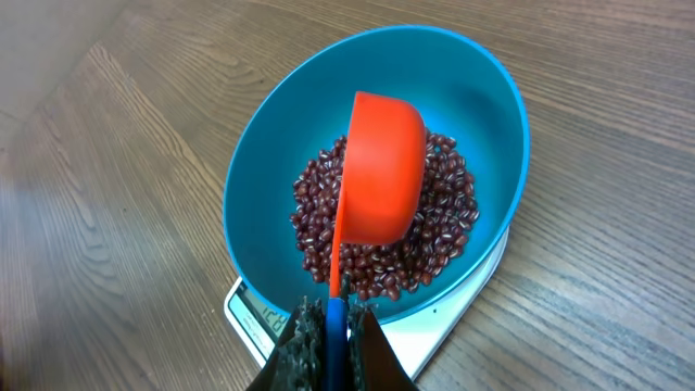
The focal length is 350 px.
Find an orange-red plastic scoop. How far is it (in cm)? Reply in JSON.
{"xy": [384, 150], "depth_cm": 13.9}
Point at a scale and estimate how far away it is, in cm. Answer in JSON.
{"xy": [256, 322], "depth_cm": 27.0}
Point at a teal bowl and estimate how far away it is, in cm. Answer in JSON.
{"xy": [418, 64], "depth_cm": 21.3}
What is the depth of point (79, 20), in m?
0.712
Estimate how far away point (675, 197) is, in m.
0.200
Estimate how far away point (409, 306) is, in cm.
18.7
